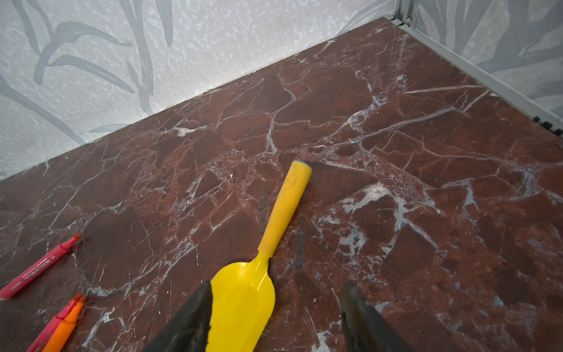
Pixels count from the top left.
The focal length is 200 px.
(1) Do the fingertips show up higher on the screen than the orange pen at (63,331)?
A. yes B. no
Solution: A
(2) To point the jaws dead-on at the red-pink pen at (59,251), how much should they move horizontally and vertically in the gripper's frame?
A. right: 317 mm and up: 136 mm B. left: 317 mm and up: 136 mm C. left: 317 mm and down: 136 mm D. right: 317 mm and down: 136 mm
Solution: C
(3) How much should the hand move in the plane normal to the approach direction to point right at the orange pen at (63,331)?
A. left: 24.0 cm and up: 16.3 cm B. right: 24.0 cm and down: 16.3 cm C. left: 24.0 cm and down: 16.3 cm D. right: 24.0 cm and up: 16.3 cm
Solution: C
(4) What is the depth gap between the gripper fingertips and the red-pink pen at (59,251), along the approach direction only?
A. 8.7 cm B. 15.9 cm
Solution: B
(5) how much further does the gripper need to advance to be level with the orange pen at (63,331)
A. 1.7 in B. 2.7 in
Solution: B
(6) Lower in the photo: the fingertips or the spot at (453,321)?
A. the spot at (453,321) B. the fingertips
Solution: A
